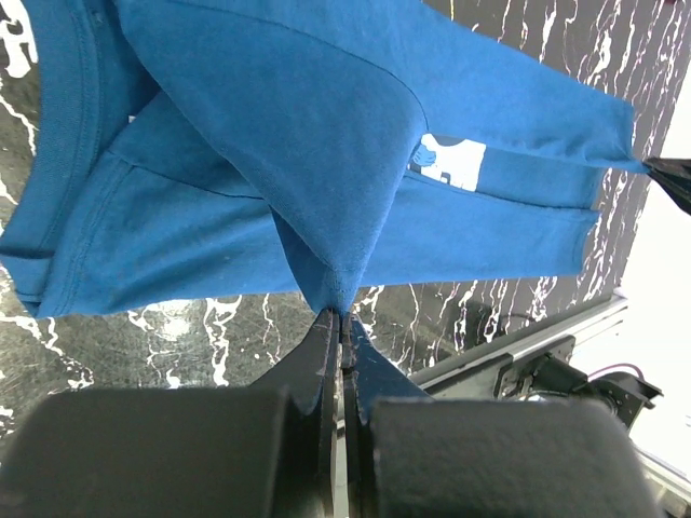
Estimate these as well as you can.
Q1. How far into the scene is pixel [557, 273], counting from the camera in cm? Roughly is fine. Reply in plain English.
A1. Close to 57 centimetres.

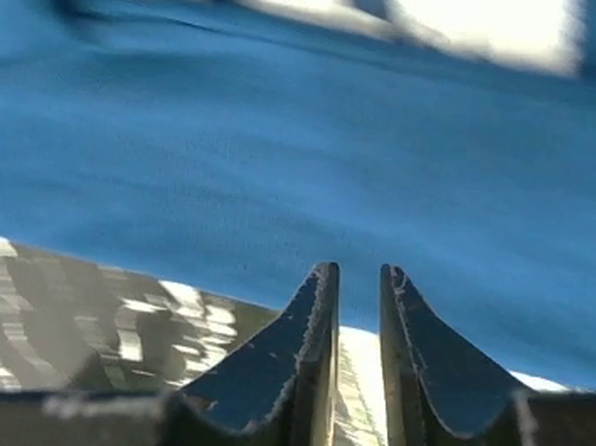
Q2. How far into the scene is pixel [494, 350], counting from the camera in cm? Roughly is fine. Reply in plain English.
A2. Close to 19 centimetres.

